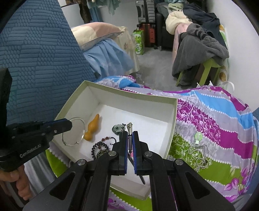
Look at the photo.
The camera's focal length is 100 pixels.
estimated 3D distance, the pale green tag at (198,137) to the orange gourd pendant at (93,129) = 29.9 centimetres
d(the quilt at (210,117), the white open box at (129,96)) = 25.4 centimetres
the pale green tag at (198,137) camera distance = 21.4 centimetres
